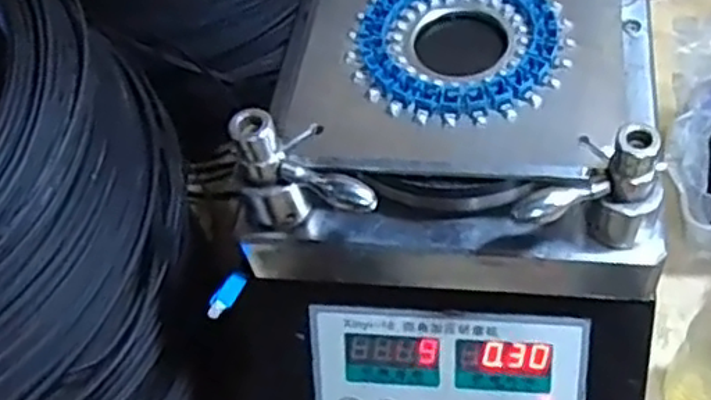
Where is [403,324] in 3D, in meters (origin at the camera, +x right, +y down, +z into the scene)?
(0.027, 0.068, 0.445)

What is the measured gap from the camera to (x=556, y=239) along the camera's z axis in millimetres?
391

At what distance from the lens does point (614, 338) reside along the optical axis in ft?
1.378

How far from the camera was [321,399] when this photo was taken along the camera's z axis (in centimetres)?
46.8

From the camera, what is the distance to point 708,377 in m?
0.518

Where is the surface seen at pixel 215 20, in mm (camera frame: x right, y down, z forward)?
(-110, -144, 671)

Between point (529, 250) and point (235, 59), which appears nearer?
point (529, 250)

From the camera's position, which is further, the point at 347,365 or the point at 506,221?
the point at 347,365

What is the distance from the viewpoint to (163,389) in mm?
538

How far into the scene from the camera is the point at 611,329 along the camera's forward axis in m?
0.419

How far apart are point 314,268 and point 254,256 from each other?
3.2cm

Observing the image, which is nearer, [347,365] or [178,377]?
[347,365]

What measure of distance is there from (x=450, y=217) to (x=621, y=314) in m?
0.106

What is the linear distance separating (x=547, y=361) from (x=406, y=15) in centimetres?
20.5

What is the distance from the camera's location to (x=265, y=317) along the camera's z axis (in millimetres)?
569

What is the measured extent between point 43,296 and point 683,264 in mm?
472

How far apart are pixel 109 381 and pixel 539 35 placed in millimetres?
311

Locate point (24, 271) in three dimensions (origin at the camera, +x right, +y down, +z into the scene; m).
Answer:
(-0.153, 0.034, 0.405)

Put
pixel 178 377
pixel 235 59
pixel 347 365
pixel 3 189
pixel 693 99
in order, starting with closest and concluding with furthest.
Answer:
1. pixel 3 189
2. pixel 347 365
3. pixel 178 377
4. pixel 693 99
5. pixel 235 59

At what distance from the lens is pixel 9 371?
413 millimetres

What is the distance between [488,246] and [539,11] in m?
0.132

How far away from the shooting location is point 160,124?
1.676ft

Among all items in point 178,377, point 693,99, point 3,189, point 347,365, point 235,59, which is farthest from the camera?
point 235,59
